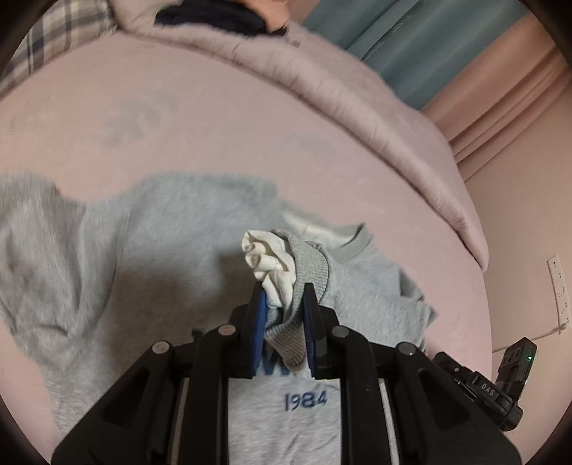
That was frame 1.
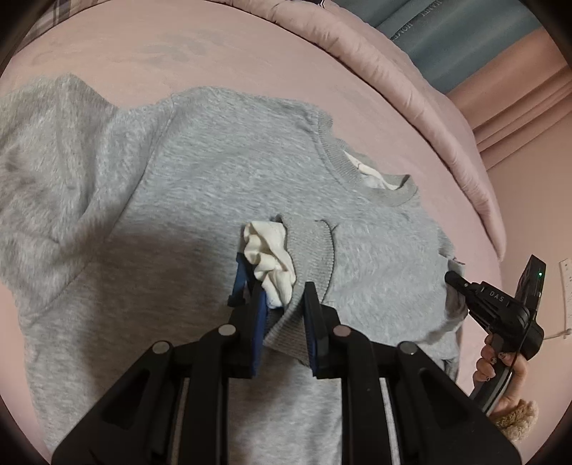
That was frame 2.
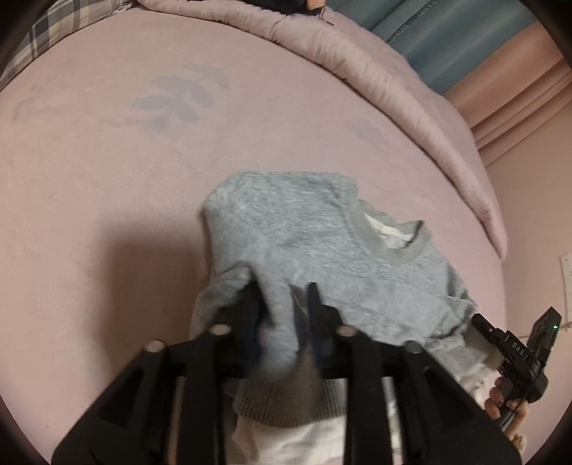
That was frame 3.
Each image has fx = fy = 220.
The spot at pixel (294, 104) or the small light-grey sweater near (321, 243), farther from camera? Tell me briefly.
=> That would be the spot at pixel (294, 104).
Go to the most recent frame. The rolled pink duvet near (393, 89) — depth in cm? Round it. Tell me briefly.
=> 34 centimeters.
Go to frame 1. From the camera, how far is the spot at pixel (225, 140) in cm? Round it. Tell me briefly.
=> Roughly 25 centimeters from the viewpoint.
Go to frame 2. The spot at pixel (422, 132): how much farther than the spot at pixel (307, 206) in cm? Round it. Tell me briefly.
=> Close to 25 centimeters.
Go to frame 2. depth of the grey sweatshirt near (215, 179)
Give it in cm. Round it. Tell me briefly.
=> The depth is 13 centimeters.
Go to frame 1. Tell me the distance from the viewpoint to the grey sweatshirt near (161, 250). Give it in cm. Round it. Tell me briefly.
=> That's 16 centimeters.
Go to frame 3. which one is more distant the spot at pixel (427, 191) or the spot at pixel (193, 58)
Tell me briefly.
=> Farther: the spot at pixel (427, 191)
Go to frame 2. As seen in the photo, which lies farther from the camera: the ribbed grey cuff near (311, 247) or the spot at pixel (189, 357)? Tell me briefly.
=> The ribbed grey cuff near (311, 247) is the more distant one.
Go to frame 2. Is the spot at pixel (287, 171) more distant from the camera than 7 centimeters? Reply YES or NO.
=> YES.
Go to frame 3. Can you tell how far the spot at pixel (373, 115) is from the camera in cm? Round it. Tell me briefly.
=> I'd say 36 centimeters.
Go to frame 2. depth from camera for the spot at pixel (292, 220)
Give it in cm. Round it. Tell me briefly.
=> Roughly 14 centimeters from the viewpoint.
